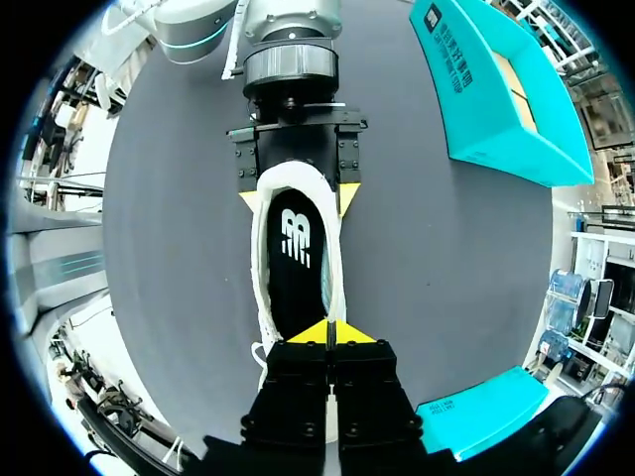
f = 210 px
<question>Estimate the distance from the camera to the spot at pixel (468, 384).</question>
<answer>11.3 inches</answer>
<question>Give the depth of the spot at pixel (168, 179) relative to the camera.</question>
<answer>9.2 inches</answer>
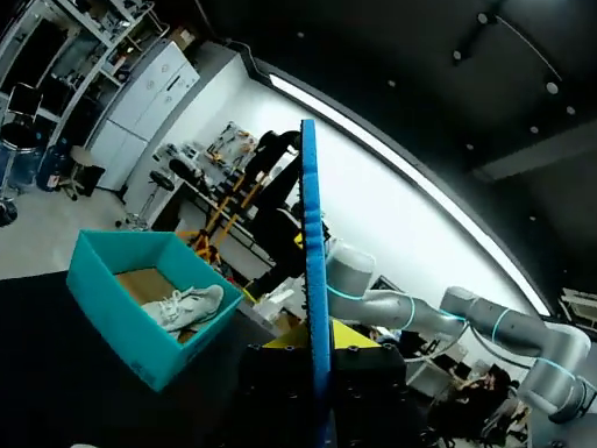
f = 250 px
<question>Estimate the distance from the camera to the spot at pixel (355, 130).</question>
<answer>113.8 inches</answer>
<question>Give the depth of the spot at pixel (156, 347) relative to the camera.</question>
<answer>12.0 inches</answer>
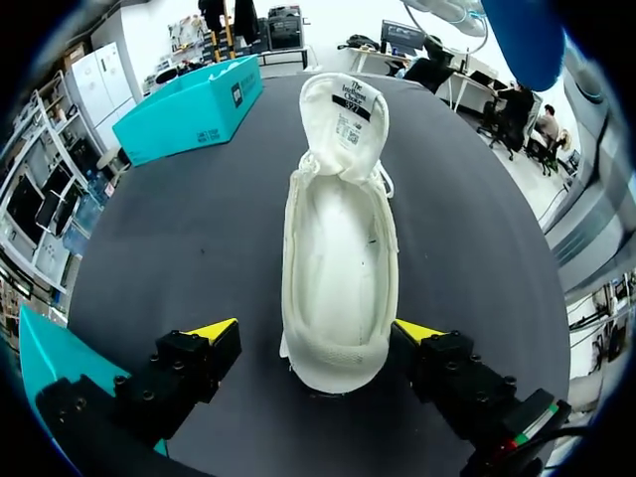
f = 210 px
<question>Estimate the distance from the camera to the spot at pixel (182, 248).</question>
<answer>9.3 inches</answer>
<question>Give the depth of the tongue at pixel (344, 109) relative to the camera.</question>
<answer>5.2 inches</answer>
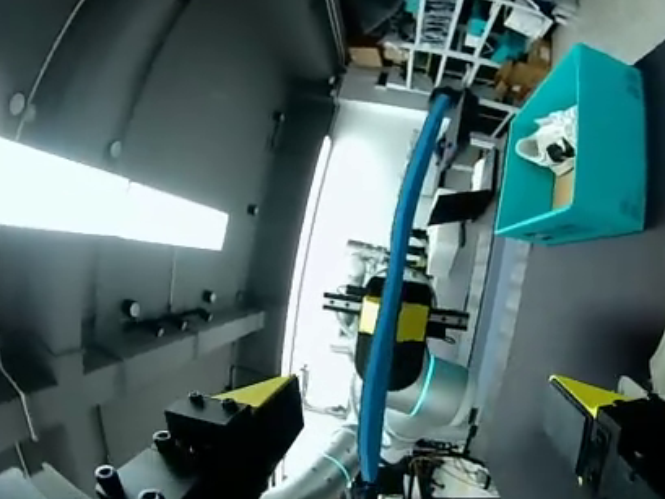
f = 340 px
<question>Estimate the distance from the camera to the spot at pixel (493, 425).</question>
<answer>31.8 inches</answer>
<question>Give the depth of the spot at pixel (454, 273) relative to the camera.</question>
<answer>74.8 inches</answer>
